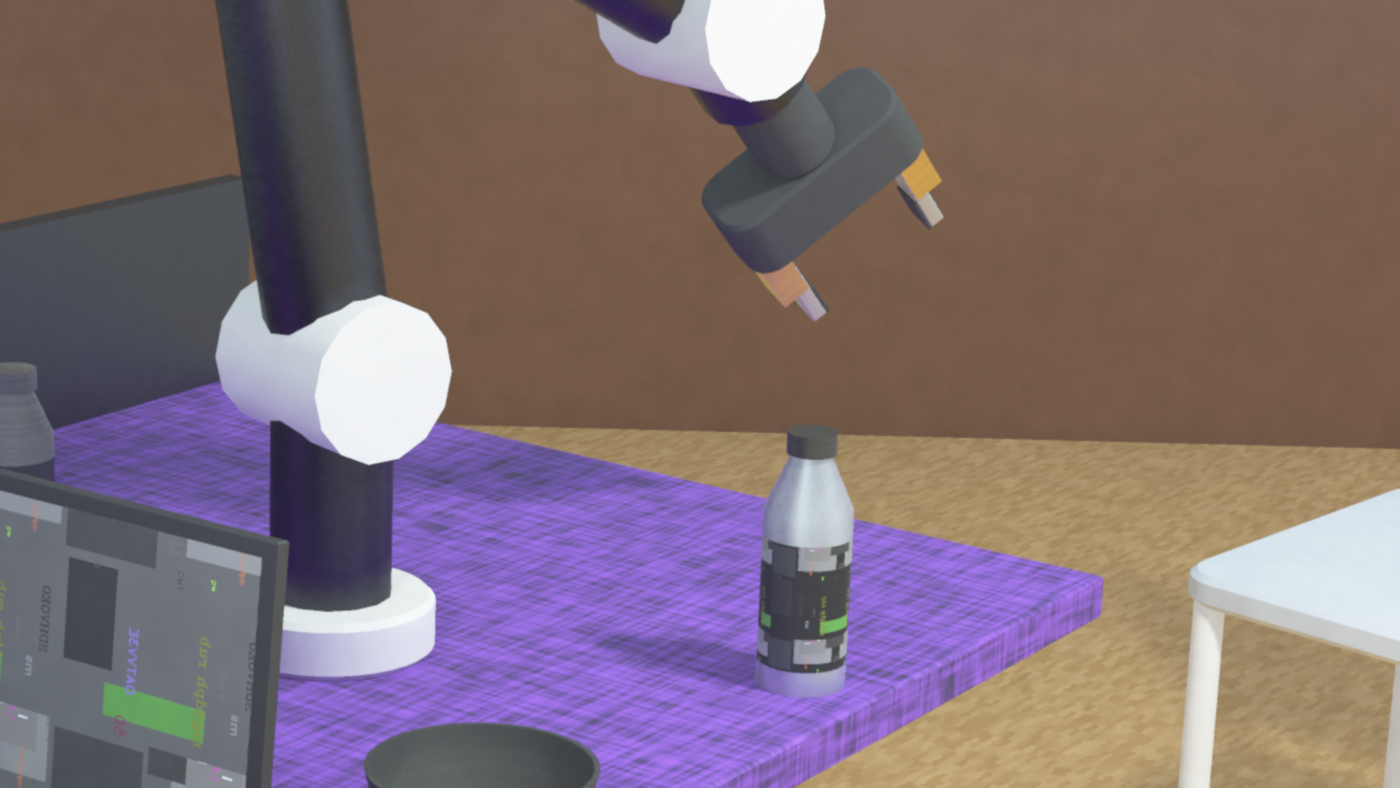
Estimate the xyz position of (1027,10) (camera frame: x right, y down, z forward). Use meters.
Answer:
(0.486, -0.569, 4.817)

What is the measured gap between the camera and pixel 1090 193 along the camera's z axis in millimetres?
4896

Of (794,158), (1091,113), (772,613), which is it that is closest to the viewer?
(772,613)

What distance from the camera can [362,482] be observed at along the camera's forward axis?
1911 millimetres

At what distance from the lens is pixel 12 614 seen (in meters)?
1.609

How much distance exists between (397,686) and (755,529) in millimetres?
394

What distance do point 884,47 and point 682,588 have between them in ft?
9.217

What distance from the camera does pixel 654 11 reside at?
76.38 inches

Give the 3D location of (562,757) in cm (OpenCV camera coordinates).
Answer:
(-7.3, 19.4, 173.2)

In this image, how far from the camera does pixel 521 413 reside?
16.223 ft

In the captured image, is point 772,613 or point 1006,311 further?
point 1006,311

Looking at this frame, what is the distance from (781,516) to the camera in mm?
1895

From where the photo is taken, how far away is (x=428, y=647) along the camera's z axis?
1952 mm

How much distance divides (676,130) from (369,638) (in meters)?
2.984

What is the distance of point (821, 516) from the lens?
1890 mm

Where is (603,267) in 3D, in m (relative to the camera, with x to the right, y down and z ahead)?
(-0.145, -0.190, 4.890)

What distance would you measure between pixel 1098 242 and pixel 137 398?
2670 millimetres

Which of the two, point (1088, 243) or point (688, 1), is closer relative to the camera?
point (688, 1)

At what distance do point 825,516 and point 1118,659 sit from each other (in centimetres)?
221.7

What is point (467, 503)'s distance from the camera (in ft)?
7.413

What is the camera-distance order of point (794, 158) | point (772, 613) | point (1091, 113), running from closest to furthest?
point (772, 613) < point (794, 158) < point (1091, 113)

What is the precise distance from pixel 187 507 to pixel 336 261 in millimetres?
418
